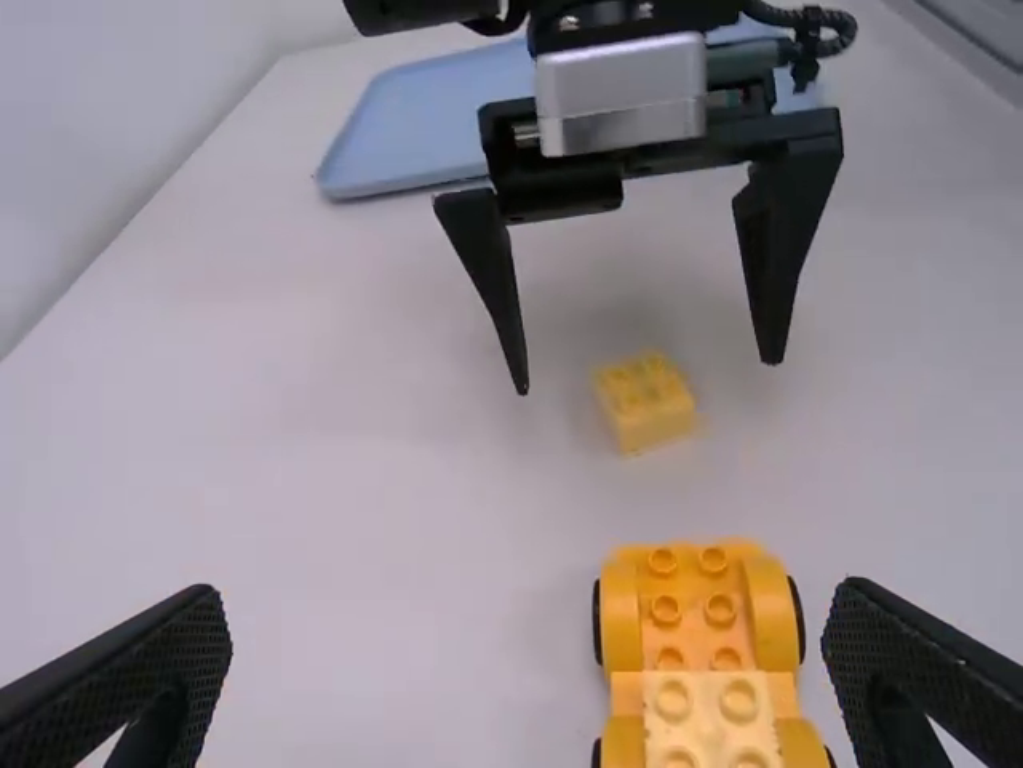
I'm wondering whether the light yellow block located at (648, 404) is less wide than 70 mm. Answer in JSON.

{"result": true}

